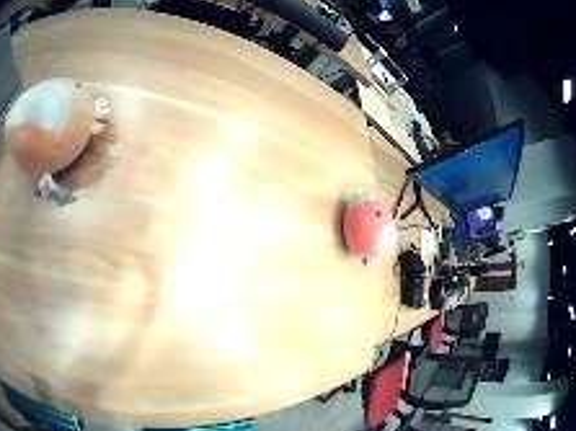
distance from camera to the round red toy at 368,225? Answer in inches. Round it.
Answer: 13 inches.
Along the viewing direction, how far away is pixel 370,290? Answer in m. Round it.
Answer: 0.41 meters.
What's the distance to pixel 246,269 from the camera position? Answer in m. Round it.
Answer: 0.26 meters.
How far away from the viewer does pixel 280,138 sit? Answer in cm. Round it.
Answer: 34 centimeters.
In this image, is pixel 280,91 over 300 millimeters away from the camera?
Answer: Yes.
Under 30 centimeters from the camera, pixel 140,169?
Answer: Yes.
